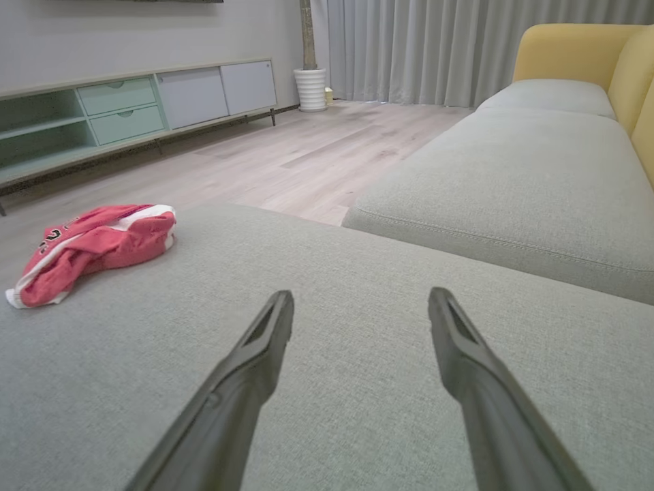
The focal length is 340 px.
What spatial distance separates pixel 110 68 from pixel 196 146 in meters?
0.650

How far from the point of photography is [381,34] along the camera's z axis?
11.755 feet

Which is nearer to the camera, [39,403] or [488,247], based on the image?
[39,403]

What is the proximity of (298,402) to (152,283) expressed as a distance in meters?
0.251

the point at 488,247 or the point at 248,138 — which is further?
the point at 248,138

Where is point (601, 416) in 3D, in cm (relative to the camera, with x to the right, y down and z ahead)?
(18.6, 11.6, 20.0)

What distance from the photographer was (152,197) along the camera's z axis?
1.730 metres

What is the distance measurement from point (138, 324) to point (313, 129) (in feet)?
8.750

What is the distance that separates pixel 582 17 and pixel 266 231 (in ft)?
11.643

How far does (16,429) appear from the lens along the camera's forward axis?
25.8 cm

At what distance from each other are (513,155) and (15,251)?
173.6 cm

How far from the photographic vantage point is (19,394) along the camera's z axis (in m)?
0.286

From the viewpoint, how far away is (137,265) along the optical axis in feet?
1.449

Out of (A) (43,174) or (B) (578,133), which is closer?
(B) (578,133)

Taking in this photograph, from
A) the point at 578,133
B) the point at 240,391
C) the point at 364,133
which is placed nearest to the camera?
the point at 240,391

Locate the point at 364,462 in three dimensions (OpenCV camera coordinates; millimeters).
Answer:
(23, 135, 196)

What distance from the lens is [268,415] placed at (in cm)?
23.3

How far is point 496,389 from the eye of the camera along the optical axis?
67 millimetres

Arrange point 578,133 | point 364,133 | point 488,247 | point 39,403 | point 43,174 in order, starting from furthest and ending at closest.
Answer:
point 364,133
point 43,174
point 578,133
point 488,247
point 39,403

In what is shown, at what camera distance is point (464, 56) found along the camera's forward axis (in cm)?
322.2

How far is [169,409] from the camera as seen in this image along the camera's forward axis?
0.250 m

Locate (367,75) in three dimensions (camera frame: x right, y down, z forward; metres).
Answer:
(0.456, -1.887, 3.846)

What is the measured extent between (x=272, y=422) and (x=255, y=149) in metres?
2.353
